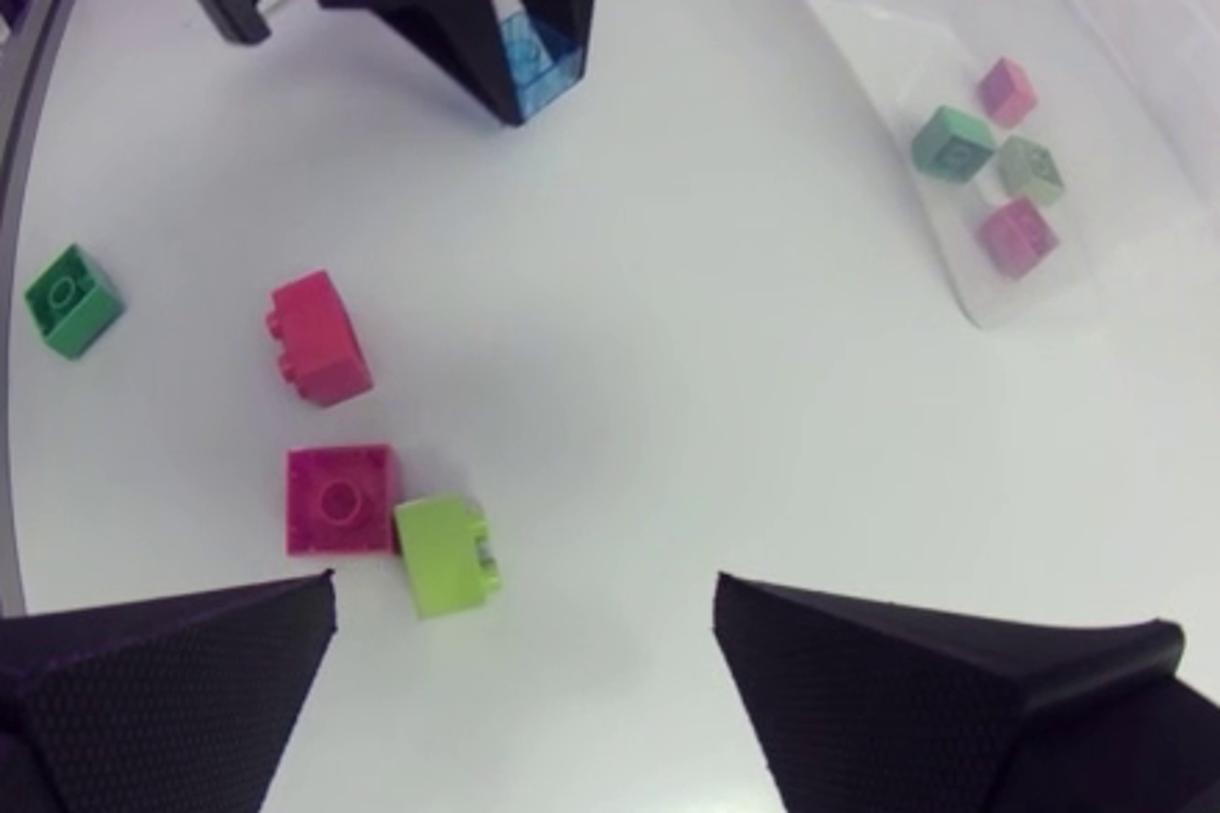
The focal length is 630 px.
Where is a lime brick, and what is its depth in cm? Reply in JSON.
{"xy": [442, 550], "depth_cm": 16.5}
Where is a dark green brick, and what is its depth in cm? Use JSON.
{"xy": [73, 295], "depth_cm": 19.2}
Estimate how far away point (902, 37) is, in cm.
25.2
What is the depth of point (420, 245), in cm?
22.4
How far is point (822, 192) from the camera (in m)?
0.242
